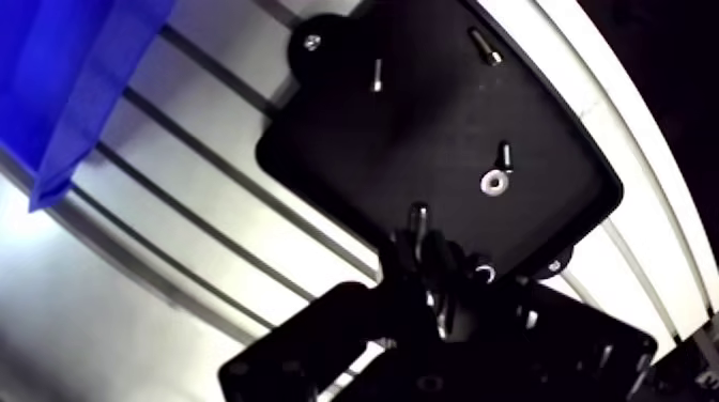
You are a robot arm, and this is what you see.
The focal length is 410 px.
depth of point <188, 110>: 236 mm.
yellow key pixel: Not in frame.
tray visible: YES.
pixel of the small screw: <377, 72>
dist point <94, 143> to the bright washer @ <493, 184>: 269 mm.
